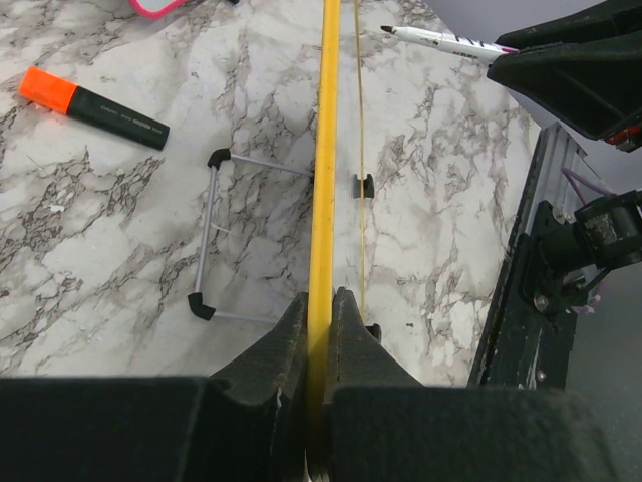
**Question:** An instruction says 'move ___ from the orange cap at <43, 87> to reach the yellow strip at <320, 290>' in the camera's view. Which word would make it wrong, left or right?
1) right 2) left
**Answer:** 2) left

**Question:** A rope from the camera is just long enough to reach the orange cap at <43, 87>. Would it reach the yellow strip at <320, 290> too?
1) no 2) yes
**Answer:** 2) yes

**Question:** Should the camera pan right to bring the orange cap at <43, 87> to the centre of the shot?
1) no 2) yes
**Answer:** 1) no

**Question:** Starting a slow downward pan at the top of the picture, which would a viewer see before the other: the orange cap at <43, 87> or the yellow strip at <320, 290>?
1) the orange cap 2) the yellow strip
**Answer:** 1) the orange cap

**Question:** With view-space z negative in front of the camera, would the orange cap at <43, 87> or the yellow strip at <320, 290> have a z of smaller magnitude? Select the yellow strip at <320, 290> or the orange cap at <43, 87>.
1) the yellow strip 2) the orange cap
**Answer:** 1) the yellow strip

